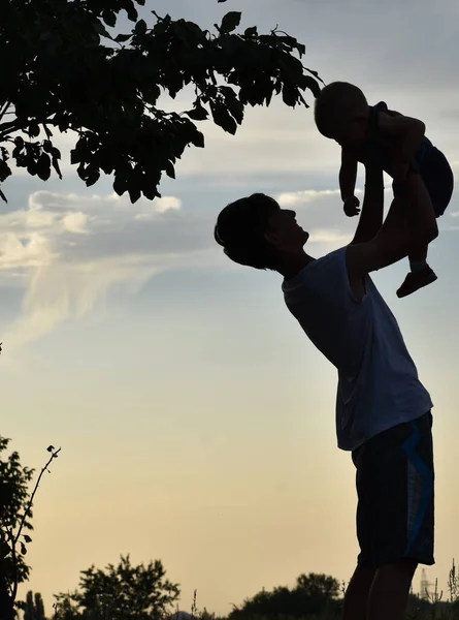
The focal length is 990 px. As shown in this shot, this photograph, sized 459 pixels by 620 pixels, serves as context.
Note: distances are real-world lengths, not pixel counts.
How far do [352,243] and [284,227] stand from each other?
38cm

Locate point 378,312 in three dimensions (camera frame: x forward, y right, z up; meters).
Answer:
(4.71, 0.70, -0.01)

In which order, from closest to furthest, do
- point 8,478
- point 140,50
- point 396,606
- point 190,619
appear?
point 396,606, point 140,50, point 190,619, point 8,478

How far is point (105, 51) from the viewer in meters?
8.18

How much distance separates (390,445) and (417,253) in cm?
107

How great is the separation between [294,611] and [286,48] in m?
13.0

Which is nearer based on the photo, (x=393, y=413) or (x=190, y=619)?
(x=393, y=413)

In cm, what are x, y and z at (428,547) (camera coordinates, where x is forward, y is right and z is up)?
(445, 89, -106)

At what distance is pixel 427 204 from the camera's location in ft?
15.2

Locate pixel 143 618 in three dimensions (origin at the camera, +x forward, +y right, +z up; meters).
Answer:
(9.69, -0.83, -3.00)

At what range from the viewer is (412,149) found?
4.62 meters

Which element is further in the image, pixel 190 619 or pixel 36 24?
pixel 190 619

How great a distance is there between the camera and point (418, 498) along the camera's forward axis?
4438mm

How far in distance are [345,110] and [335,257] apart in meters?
0.69

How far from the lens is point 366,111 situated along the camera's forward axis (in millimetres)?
4699

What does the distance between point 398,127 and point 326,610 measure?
22.3ft

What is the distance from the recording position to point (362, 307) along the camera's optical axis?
4.64 metres

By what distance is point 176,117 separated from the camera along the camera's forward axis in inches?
361

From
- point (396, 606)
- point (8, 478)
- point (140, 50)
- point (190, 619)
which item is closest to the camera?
point (396, 606)

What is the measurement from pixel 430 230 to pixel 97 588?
19.7m

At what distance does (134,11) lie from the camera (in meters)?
9.70

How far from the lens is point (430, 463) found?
451 cm

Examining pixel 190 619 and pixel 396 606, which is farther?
pixel 190 619
